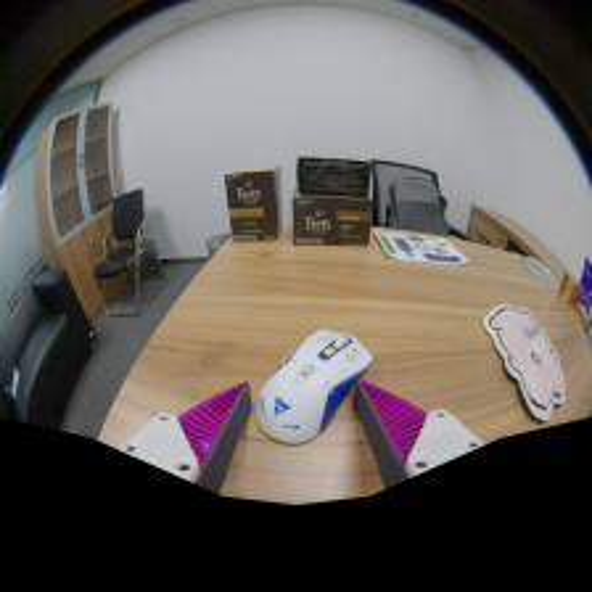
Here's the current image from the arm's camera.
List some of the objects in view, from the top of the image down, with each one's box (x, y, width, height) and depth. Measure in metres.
1. black chair: [370, 159, 95, 81], 1.016 m
2. brown cardboard box: [225, 166, 55, 74], 0.439 m
3. brown cardboard box: [293, 190, 80, 56], 0.447 m
4. black chair: [95, 190, 66, 127], 1.538 m
5. white sticker sheet: [373, 230, 95, 34], 0.478 m
6. white computer mouse: [254, 330, 119, 114], 0.173 m

